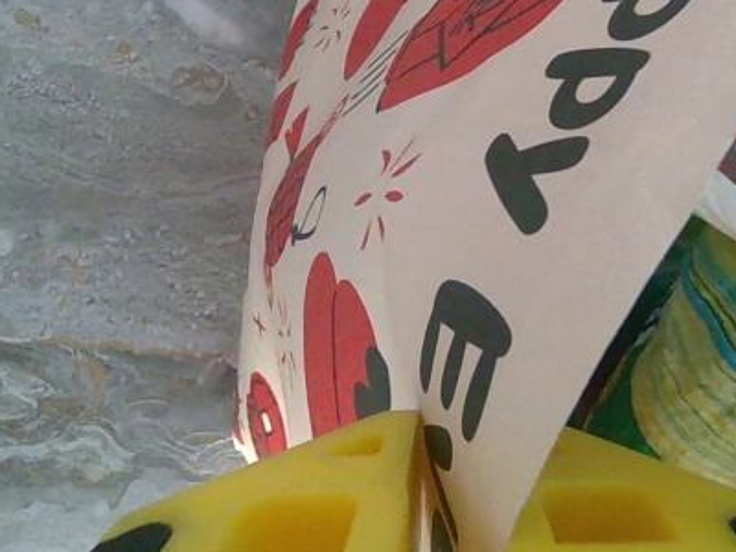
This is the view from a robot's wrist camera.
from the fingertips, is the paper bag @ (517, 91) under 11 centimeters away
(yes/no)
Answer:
yes
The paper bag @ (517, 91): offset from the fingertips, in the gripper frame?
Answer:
right: 1.0 centimeters / up: 3.9 centimeters / forward: 2.5 centimeters
